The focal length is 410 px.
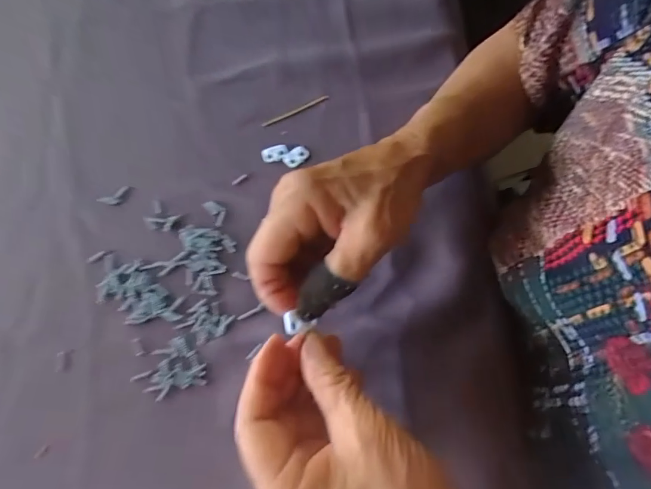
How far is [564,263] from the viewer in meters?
0.215

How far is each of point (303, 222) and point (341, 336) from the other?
0.100 m

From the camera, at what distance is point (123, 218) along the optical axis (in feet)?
0.996

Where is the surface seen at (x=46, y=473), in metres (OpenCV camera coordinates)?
(-0.167, 0.137, 0.244)

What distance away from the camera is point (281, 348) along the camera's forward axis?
0.686 feet

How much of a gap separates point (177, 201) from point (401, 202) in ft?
0.591

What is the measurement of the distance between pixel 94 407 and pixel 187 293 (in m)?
0.088

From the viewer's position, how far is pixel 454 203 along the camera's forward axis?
30.2cm

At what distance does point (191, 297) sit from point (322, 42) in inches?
9.70

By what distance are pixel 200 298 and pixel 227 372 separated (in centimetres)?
5.4

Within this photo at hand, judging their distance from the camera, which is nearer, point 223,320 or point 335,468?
point 335,468

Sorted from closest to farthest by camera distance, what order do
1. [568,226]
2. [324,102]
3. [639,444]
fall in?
1. [639,444]
2. [568,226]
3. [324,102]

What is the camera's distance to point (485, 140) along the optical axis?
26.5 centimetres

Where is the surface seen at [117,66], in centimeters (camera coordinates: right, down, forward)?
(-18.8, -16.1, 36.8)

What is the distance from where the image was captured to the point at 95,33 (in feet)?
1.266

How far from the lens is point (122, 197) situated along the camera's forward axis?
30.9 centimetres

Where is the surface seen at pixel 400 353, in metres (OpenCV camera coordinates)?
(0.048, 0.070, 0.264)

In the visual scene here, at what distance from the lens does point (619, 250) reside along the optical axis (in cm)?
17.9

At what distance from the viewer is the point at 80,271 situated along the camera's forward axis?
0.292m

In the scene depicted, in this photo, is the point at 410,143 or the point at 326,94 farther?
the point at 326,94

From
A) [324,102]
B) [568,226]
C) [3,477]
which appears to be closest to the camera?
[568,226]

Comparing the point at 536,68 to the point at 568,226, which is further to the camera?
the point at 536,68

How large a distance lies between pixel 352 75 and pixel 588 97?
0.183 m
